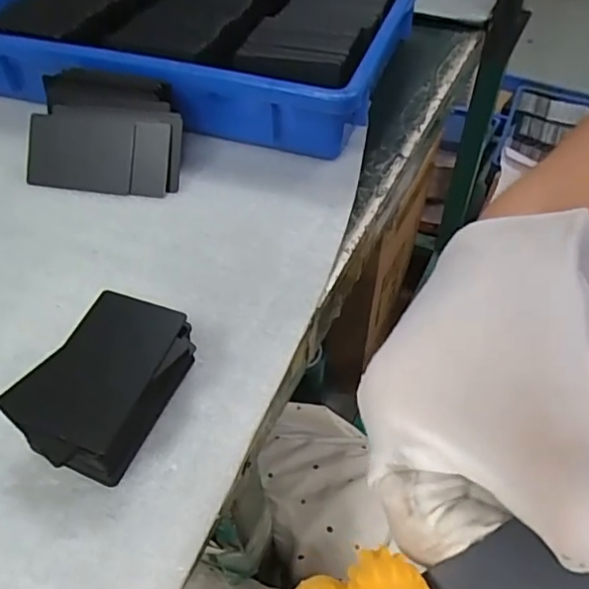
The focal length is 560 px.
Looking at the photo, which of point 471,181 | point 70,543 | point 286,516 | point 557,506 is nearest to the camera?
point 557,506

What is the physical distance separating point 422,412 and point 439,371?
1.2 centimetres

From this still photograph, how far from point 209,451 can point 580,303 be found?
20.4cm

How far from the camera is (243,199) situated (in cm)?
41.3

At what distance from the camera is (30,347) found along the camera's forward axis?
33.5 centimetres

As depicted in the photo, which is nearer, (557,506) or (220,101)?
(557,506)

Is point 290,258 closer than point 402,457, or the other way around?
point 402,457

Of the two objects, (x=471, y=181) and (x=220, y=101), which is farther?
(x=471, y=181)

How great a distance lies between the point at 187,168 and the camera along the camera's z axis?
435mm

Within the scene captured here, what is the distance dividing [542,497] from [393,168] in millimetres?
347

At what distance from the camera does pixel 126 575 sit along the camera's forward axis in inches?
9.84

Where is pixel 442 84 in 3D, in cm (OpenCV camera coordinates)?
(13.0, -18.4, 50.8)

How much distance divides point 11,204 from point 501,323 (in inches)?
15.15

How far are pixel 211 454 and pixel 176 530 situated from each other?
0.136 ft

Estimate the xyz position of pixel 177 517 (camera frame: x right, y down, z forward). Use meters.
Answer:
(-0.057, 0.108, 0.268)

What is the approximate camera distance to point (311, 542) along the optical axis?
1.484ft

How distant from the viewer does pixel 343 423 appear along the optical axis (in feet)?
2.023

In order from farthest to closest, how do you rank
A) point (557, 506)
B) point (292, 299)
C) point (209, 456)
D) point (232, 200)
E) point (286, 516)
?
point (286, 516) → point (232, 200) → point (292, 299) → point (209, 456) → point (557, 506)

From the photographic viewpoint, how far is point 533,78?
1.704m

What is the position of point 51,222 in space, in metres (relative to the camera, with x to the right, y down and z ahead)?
(-0.175, -0.051, 0.403)

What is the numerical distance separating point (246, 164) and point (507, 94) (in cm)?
142.4

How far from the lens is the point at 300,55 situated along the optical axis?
17.11 inches

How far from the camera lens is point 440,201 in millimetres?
1163
